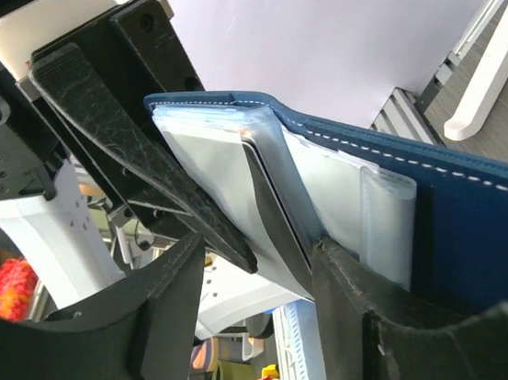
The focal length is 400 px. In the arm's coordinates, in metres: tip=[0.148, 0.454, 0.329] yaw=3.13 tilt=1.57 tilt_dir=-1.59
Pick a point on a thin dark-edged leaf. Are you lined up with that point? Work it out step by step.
Thin dark-edged leaf: at (268, 194)
Where the gripper would land, going straight down: (272, 245)
Error right in the image ≈ 0.023 m
Error up in the image ≈ 0.004 m
Image right, in the arm's axes = (cos(yaw), sin(yaw)) = (cos(3.13), sin(3.13)) = (-1.000, 0.012)
Image up, in the arm's axes = (-sin(yaw), cos(yaw)) = (-0.012, -1.000)
Move = error right × image right + error up × image up = 0.023 × (-1.000, 0.012) + 0.004 × (-0.012, -1.000) = (-0.023, -0.004) m
Goal = tip + move = (0.148, 0.454) + (-0.023, -0.004) = (0.125, 0.450) m
Length of the move = √((-0.023)² + (-0.004)²) = 0.023 m
Lined up (within 0.02 m)? 0.023 ≥ 0.02, so no
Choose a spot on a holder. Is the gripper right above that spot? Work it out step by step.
Holder: at (477, 227)
Where the gripper would land, going straight down: (272, 245)
Error right in the image ≈ 0.066 m
Error up in the image ≈ -0.029 m (measured in the arm's xy plane; from this camera angle, the point appears above the landing spot)
Image right, in the arm's axes = (cos(yaw), sin(yaw)) = (cos(3.13), sin(3.13)) = (-1.000, 0.012)
Image up, in the arm's axes = (-sin(yaw), cos(yaw)) = (-0.012, -1.000)
Move = error right × image right + error up × image up = 0.066 × (-1.000, 0.012) + (-0.029) × (-0.012, -1.000) = (-0.066, 0.030) m
Goal = tip + move = (0.148, 0.454) + (-0.066, 0.030) = (0.082, 0.484) m
Length of the move = √((-0.066)² + 0.030²) = 0.072 m
Lined up (within 0.02 m)? 0.072 ≥ 0.02, so no
